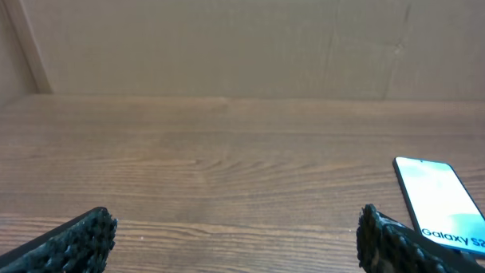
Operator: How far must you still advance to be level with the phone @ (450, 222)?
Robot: 14.4 cm
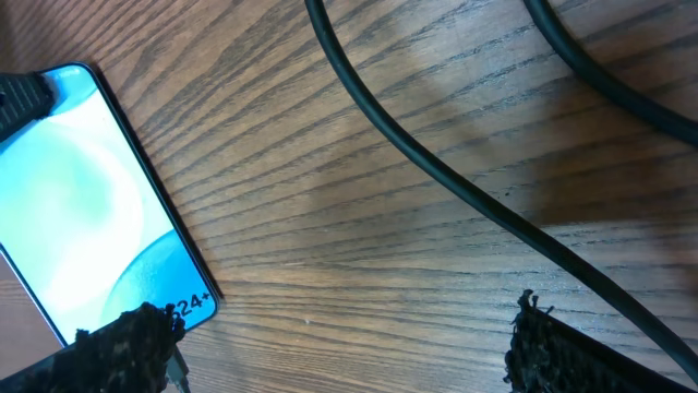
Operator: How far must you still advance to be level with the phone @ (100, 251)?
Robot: 9.7 cm
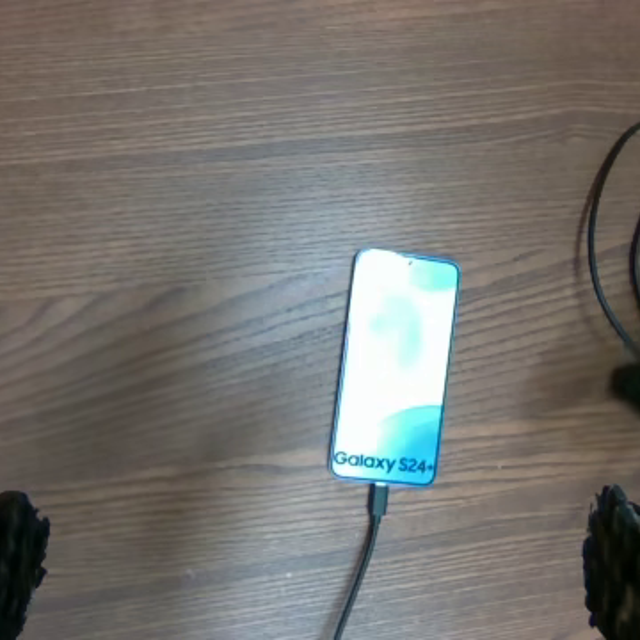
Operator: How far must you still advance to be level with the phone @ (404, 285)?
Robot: 30.1 cm
